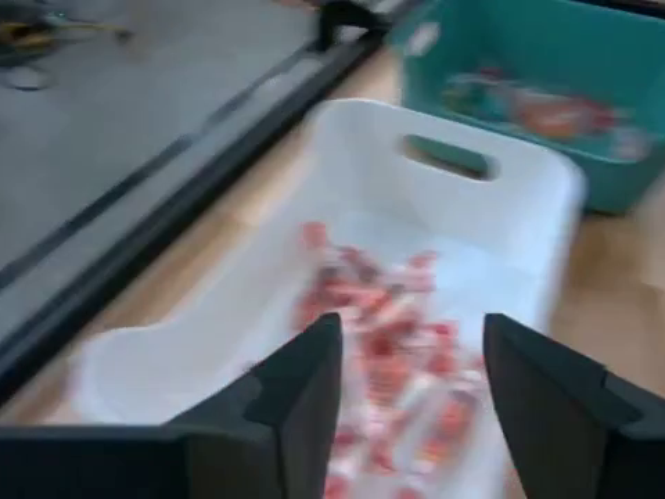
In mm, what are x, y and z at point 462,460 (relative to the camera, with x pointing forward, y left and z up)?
(195, -58, -95)

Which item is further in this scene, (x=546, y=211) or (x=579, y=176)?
(x=579, y=176)

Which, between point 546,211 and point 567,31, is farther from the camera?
point 567,31

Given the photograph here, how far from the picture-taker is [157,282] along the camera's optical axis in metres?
0.274

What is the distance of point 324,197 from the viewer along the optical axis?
0.261 meters

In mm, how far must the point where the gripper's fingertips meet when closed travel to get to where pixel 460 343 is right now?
136

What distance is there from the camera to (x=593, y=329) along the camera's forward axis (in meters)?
0.236

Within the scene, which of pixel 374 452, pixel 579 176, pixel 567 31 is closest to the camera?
pixel 374 452

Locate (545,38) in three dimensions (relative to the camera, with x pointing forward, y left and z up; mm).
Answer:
(347, -172, 171)

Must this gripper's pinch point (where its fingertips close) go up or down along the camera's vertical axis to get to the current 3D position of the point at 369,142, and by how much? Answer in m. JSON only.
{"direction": "up", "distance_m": 0.081}

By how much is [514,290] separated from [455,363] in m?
0.059

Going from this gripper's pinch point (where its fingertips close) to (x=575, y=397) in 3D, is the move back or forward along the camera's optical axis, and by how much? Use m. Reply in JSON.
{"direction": "back", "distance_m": 0.045}

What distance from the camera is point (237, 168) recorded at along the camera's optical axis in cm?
32.6

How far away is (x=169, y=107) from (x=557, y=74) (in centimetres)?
193.2

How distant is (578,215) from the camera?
0.291m

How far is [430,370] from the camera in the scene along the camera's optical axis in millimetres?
220

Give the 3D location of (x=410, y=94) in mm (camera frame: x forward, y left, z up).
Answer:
(301, -53, 104)

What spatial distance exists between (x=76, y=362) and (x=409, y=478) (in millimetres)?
180

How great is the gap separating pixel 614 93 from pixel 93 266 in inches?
15.39

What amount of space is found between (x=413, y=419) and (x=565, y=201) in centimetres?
12.2

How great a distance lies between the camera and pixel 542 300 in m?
0.162

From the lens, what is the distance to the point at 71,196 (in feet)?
5.513

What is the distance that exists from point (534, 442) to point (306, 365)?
0.043 metres

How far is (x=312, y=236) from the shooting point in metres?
0.260

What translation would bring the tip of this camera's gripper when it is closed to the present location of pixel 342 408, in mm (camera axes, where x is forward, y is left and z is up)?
(103, 15, -55)

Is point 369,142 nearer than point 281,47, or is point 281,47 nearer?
point 369,142

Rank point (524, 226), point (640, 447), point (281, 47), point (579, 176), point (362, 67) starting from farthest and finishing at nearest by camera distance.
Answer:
point (281, 47)
point (362, 67)
point (579, 176)
point (524, 226)
point (640, 447)
